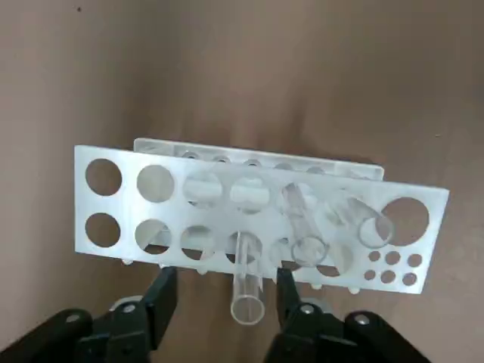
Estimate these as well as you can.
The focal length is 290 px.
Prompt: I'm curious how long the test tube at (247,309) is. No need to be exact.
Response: 0.05m

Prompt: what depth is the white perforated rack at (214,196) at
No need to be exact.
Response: 0.17m

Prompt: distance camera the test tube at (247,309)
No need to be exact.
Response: 0.15m

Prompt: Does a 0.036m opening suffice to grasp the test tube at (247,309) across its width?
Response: Yep

